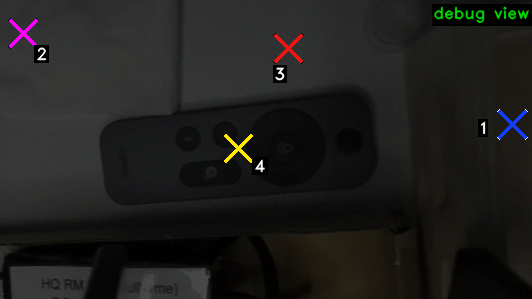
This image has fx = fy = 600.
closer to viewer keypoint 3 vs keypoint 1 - keypoint 1
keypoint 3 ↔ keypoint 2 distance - 14.4 cm
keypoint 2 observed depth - 32.2 cm
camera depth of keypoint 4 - 31.1 cm
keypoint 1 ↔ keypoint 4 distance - 16.0 cm
